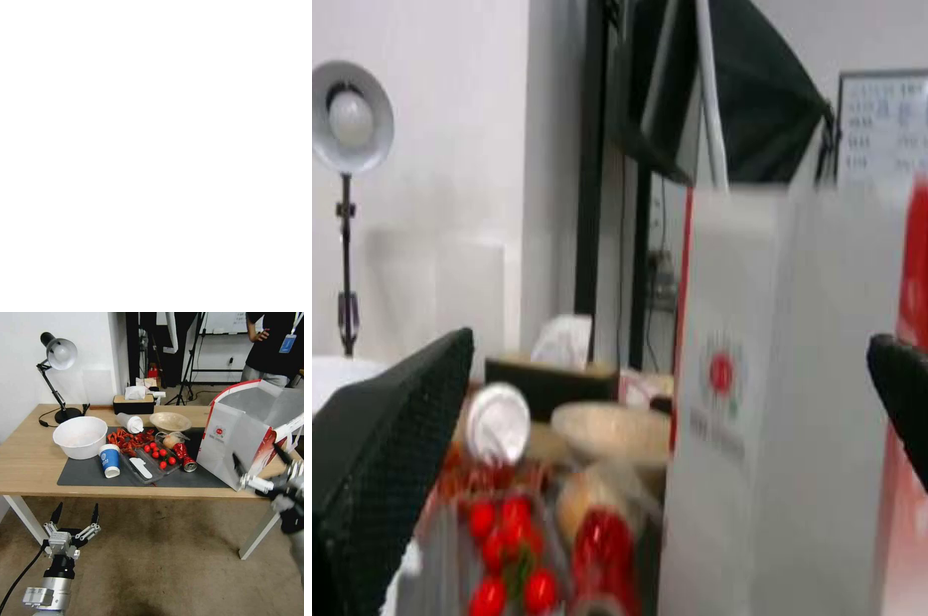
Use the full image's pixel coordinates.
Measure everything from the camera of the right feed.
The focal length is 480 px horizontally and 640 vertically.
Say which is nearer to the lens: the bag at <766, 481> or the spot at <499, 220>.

the bag at <766, 481>

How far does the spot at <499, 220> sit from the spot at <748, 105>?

approx. 28.2 inches

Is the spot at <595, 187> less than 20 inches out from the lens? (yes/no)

no

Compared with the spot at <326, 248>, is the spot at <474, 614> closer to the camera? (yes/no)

yes

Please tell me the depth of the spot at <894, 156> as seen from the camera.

approx. 84.5 inches

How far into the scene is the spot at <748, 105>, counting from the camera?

approx. 49.9 inches

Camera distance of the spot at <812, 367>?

approx. 9.4 inches

